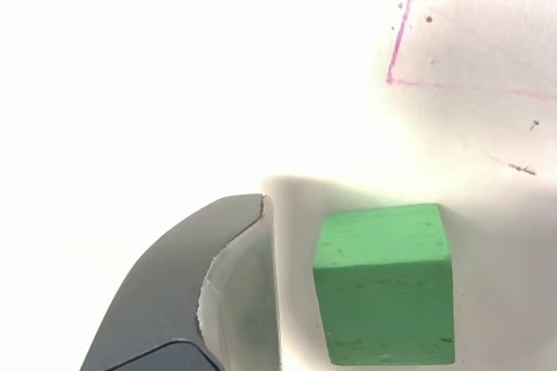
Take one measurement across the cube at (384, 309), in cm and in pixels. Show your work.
True span ~ 5.4 cm
Edge pixels: (378, 208), (388, 364)
Span in pixels = sqrt((388 - 378)**2 + (364 - 208)**2) = 156 px
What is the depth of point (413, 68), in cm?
13.8
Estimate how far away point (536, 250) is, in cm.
15.8
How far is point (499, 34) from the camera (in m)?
0.129
